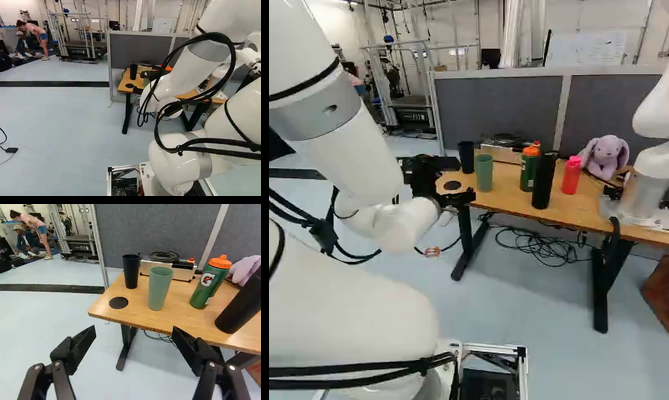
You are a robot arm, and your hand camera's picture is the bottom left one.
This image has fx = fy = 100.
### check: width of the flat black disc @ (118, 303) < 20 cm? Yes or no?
yes

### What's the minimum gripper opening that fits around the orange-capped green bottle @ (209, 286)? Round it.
Roughly 8 cm.

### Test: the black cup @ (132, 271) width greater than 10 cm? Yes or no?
no

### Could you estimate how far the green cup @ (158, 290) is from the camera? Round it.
Roughly 36 cm.

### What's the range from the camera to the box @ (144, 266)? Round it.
67 cm from the camera.

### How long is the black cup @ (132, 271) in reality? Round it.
Around 18 cm long.

